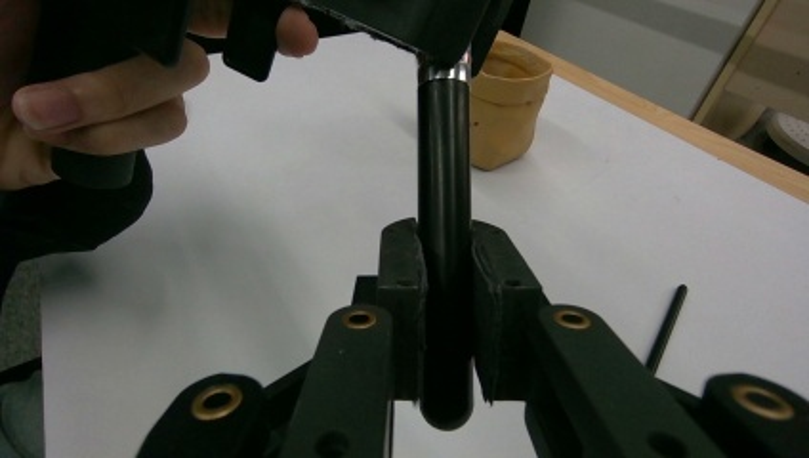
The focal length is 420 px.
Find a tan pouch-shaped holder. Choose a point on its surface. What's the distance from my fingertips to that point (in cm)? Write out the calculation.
Where the fingertips would meet: at (436, 252), depth ~ 11.2 cm
Tan pouch-shaped holder: at (512, 81), depth ~ 28.1 cm
Ahead = object depth - fingertip depth = 28.1 - 11.2 = 16.9 cm
Right of the fingertips ~ 6.5 cm
Down from the fingertips ~ -10.7 cm
Straight-line distance = sqrt(ahead**2 + right**2 + down**2) = sqrt(16.9**2 + 6.5**2 + (-10.7)**2) = 21.0 cm
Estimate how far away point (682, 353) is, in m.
0.223
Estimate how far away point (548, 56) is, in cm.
57.9
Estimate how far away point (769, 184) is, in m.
0.380
